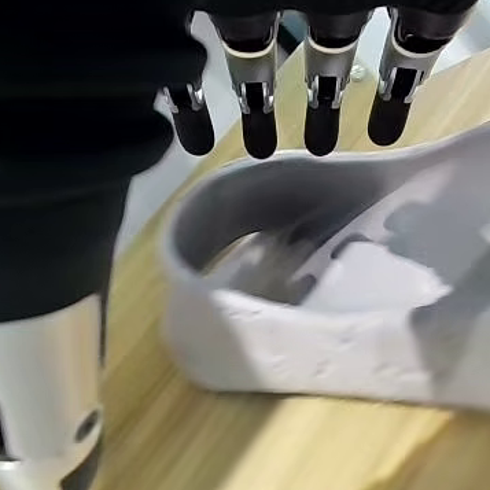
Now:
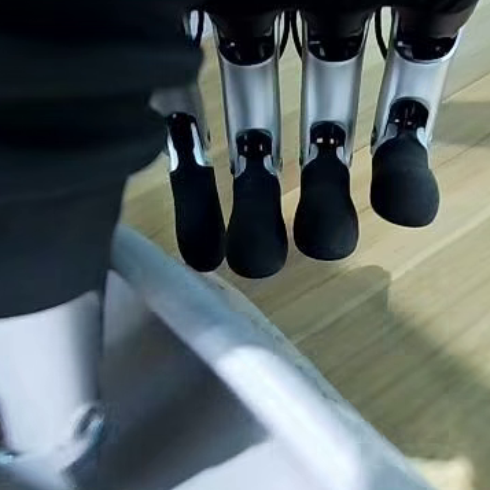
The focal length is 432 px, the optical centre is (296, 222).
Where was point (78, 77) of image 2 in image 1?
on the gripper
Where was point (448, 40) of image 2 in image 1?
on the gripper
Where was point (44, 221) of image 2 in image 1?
on the gripper
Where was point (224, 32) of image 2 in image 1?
on the gripper
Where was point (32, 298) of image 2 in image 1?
on the gripper
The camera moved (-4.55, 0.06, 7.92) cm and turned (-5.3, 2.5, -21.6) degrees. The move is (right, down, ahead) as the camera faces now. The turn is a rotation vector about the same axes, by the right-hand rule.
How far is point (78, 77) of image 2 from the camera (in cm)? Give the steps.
Same point in image 1: it moves with the camera, so can't triangulate
Depth ≈ 5.0 cm
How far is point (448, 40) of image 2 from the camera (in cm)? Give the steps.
Same point in image 1: it moves with the camera, so can't triangulate
Depth ≈ 10.7 cm
